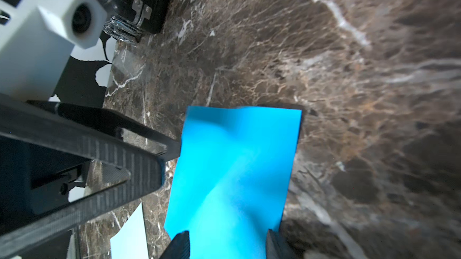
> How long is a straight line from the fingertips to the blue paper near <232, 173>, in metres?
The gap is 0.039 metres.
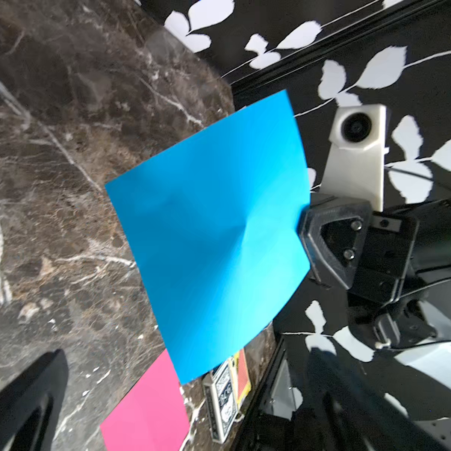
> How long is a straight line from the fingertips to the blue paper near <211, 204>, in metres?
The gap is 0.062 metres.
